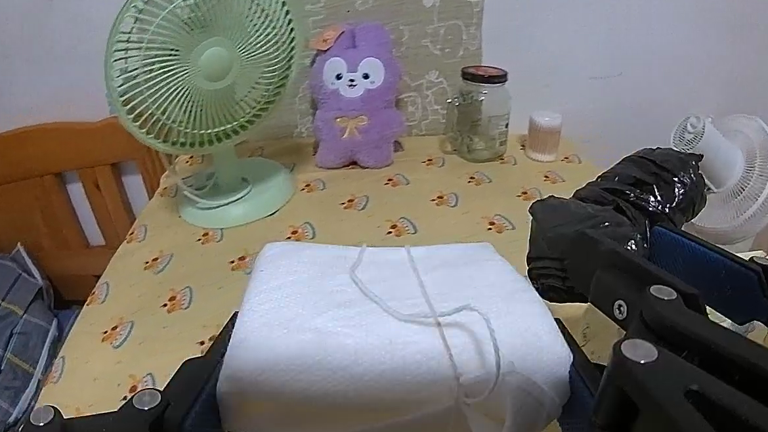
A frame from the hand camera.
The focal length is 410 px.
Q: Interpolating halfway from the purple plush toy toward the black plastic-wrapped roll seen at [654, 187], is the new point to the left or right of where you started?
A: Right
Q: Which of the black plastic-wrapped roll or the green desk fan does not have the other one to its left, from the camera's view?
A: The green desk fan
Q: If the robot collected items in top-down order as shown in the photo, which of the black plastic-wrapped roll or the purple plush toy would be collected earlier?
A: The purple plush toy
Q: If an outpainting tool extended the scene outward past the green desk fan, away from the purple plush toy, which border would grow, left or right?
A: Left
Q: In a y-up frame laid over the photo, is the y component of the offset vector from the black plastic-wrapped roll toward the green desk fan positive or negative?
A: Positive
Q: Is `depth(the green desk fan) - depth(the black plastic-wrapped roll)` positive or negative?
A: Positive
